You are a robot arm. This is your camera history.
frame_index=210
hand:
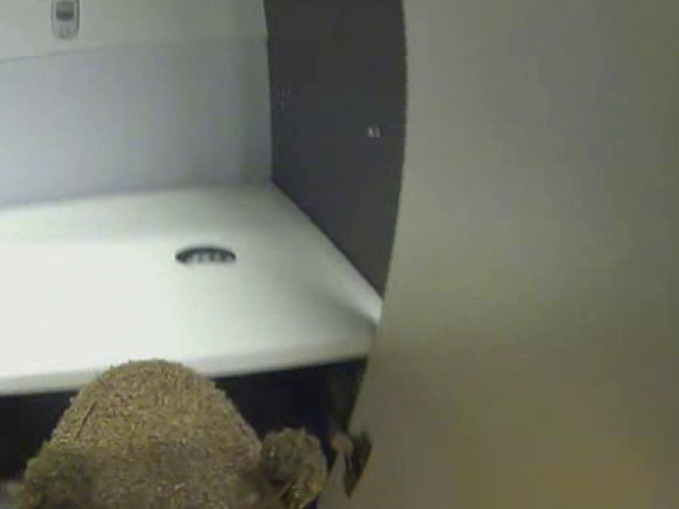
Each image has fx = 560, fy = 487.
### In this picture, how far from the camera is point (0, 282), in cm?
around 32.0 cm

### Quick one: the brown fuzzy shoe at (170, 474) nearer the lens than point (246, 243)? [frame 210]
yep

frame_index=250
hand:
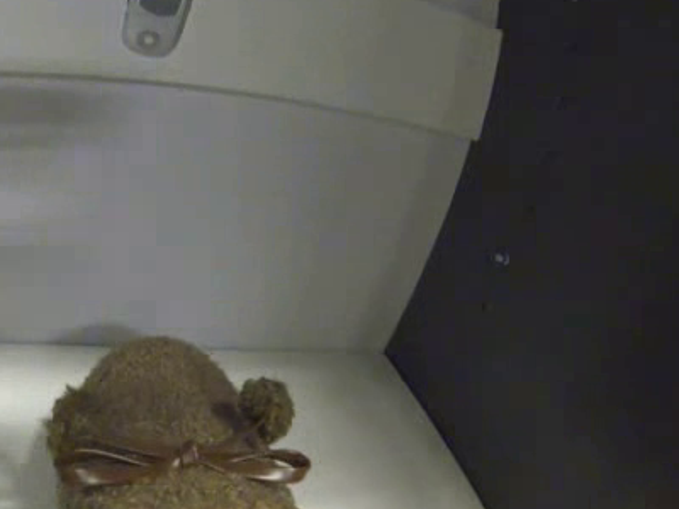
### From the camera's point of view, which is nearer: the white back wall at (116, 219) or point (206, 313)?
the white back wall at (116, 219)

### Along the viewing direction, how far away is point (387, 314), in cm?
around 33.7 cm

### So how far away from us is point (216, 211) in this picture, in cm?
around 25.3 cm

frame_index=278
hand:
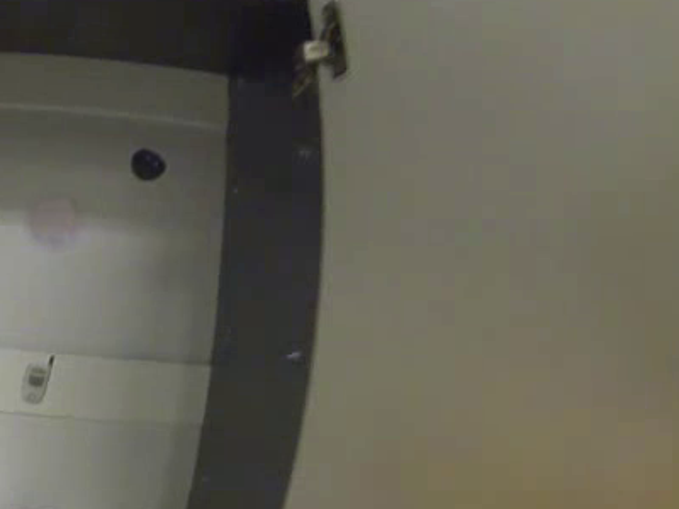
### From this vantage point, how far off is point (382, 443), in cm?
around 27.7 cm

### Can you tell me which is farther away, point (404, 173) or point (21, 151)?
point (21, 151)

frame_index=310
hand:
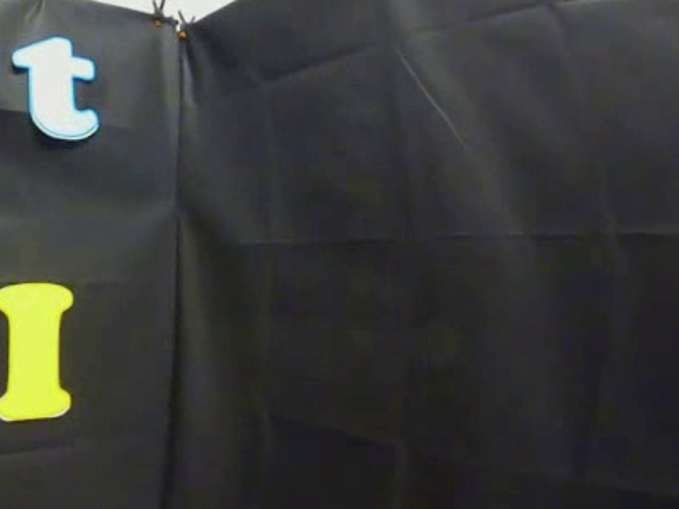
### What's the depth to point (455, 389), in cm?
around 81.2 cm

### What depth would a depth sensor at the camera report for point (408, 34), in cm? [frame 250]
around 25.7 cm

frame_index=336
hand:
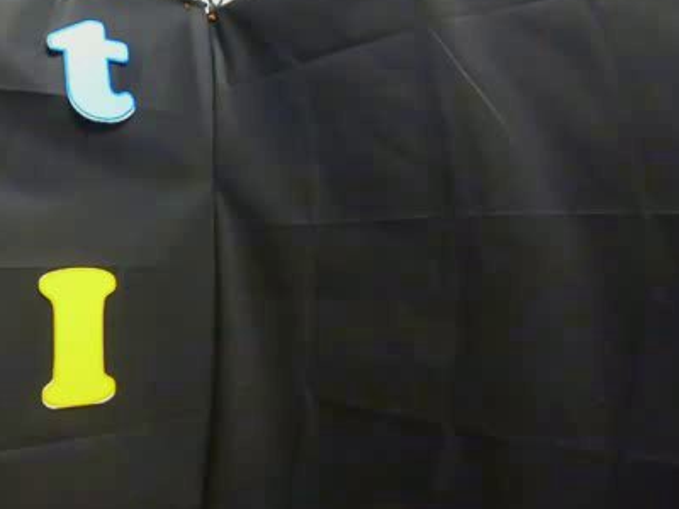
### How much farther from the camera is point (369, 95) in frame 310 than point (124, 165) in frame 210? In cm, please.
42.6 cm

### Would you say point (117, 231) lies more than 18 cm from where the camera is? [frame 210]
yep

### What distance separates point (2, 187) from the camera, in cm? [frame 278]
around 48.0 cm

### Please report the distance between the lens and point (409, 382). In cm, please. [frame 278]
around 27.2 cm

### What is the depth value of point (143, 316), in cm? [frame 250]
around 26.2 cm

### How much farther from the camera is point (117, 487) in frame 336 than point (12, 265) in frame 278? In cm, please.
49.0 cm

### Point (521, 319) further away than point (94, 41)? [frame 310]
nope

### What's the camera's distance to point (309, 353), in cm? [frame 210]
around 31.4 cm

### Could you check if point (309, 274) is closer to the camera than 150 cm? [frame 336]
yep

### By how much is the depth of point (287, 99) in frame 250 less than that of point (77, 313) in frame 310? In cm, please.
71.7 cm

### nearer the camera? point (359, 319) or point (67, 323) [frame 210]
point (67, 323)

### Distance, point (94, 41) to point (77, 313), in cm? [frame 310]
around 67.6 cm

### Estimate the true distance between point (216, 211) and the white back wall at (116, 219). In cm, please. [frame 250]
around 4.7 cm

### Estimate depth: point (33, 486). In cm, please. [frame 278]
around 45.0 cm

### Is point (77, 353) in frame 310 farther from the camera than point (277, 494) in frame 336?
nope

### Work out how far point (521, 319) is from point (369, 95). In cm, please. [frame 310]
around 45.8 cm

